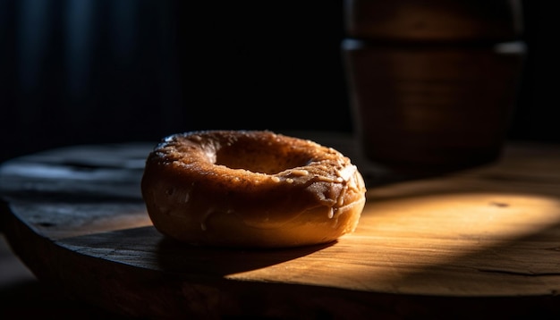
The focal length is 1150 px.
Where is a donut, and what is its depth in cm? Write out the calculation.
Pixel: (250, 190)
Endpoints: (140, 183), (364, 197)
Apparent span = √((364 - 140)² + (197 - 183)²) = 224 px
Physical span ≈ 9.5 cm
Distance = focal length × physical span / apparent span = 1150 × 9.5 / 224 = 48.8 cm
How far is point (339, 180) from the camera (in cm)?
49.3
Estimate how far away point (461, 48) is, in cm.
68.2
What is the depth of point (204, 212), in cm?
47.7
